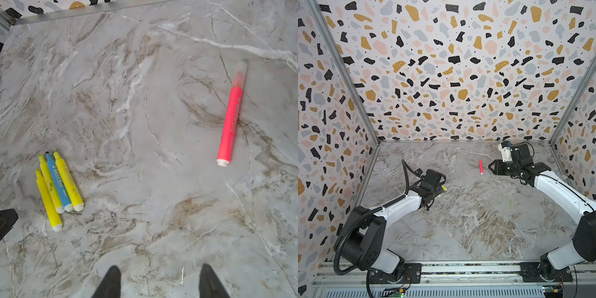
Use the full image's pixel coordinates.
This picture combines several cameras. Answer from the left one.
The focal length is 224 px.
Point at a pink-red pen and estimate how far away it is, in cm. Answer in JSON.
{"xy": [228, 125], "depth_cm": 28.1}
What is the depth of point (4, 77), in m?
0.565
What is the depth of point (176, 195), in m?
0.299
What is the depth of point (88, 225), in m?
0.343
